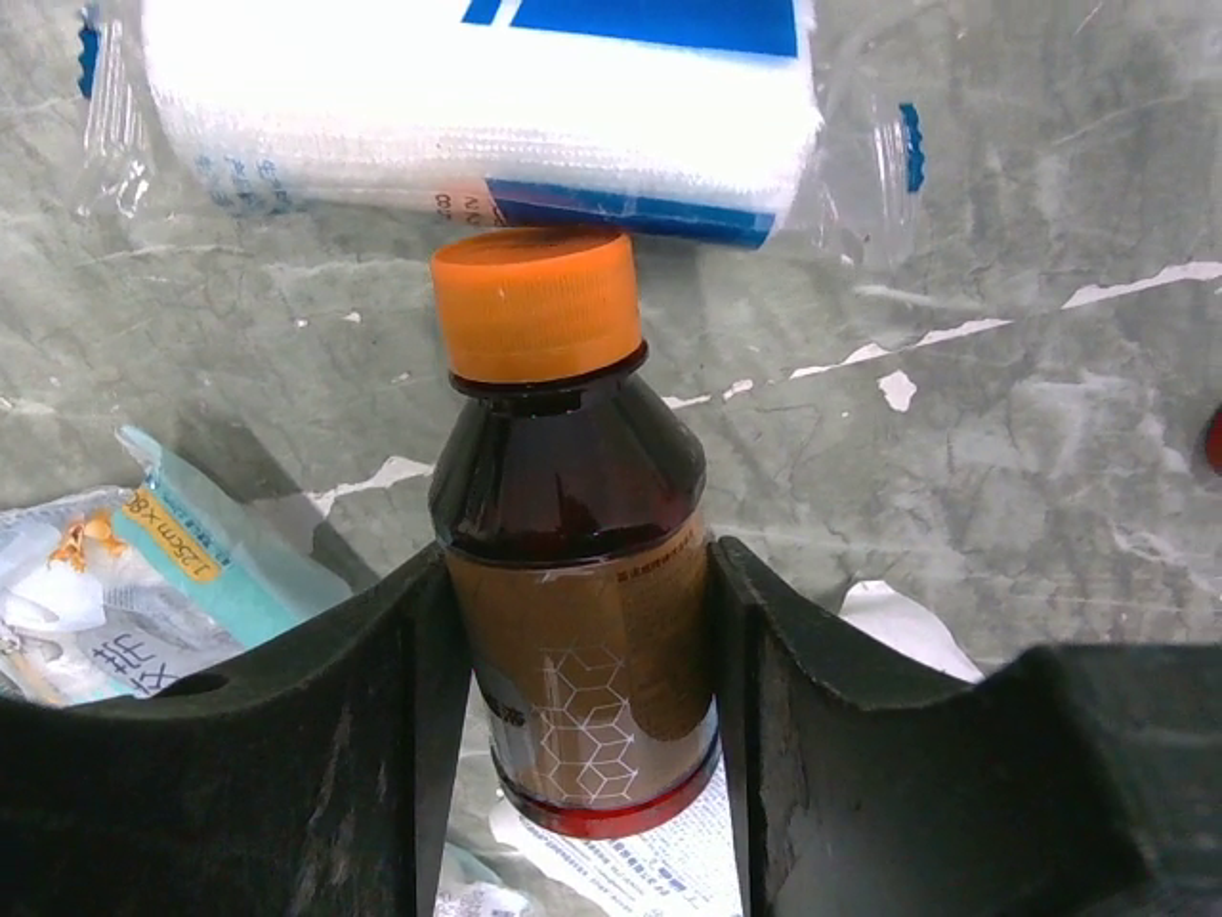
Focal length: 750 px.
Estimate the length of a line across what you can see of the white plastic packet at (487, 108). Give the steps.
Real size: about 13.1 cm
Edge pixels: (83, 81), (921, 137)
Size in the image = sqrt((921 - 83)^2 + (137 - 81)^2) = 840 px
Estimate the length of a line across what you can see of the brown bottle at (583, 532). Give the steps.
Real size: about 4.0 cm
Edge pixels: (439, 539), (702, 527)
Size in the image = sqrt((702 - 439)^2 + (539 - 527)^2) = 263 px
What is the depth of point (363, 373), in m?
0.136
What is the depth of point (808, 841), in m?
0.069
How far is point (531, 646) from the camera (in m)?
0.111
